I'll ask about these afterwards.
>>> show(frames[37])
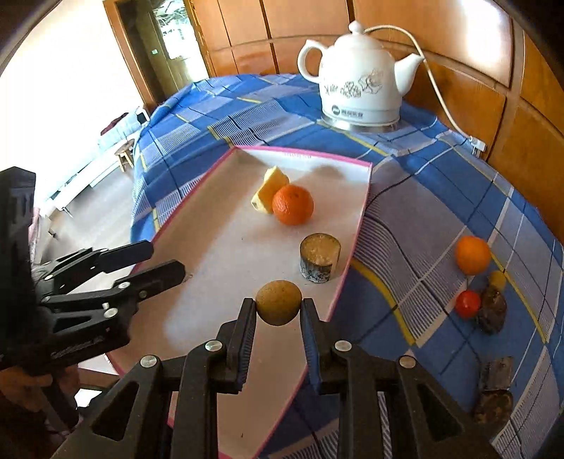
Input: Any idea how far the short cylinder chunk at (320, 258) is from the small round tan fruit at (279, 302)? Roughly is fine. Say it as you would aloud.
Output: six centimetres
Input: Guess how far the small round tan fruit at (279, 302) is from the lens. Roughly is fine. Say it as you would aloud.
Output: eleven centimetres
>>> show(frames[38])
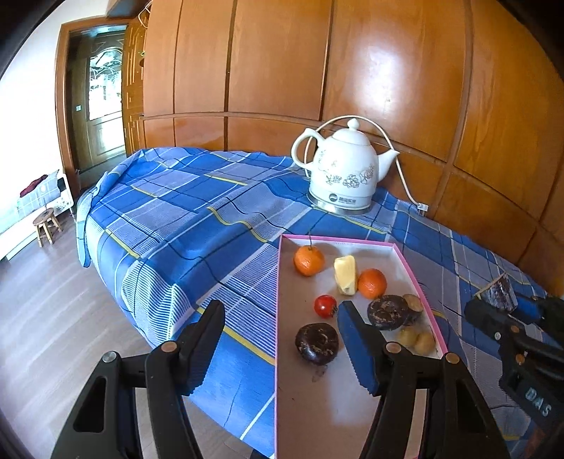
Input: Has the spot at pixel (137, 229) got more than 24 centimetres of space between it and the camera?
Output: yes
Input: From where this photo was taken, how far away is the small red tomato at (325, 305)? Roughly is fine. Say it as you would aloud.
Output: twenty-three centimetres
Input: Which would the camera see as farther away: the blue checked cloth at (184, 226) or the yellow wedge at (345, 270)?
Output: the blue checked cloth
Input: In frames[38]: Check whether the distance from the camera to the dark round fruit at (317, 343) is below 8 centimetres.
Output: no
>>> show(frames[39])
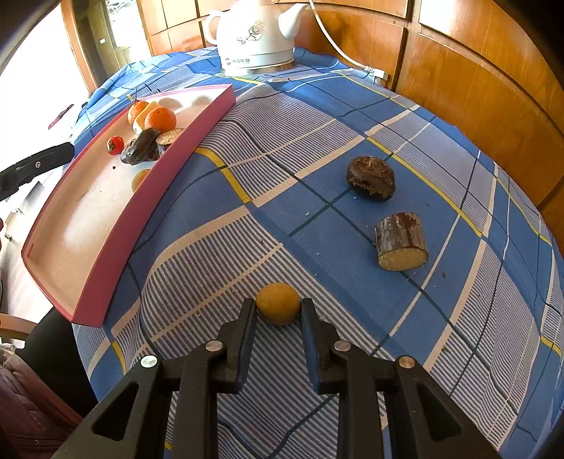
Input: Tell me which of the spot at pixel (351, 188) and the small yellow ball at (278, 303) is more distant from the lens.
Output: the spot at pixel (351, 188)
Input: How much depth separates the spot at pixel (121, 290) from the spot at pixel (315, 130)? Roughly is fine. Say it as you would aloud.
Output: eight centimetres
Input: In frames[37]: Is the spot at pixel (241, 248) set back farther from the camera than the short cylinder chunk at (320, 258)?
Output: yes
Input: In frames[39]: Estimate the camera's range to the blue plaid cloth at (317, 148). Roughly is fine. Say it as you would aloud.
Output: nineteen centimetres
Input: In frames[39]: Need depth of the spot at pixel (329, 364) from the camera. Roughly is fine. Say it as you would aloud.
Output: seven centimetres
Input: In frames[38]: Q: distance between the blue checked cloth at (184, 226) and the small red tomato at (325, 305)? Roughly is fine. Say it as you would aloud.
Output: twenty-six centimetres
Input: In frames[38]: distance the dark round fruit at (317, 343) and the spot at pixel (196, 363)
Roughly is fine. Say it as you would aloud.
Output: fourteen centimetres
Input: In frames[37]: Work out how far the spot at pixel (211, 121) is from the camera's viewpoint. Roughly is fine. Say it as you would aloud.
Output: forty-five centimetres
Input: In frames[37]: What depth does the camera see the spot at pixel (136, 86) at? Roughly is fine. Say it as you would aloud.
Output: one hundred fifty-one centimetres
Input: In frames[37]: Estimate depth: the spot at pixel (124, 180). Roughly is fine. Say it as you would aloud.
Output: one hundred fifty-four centimetres
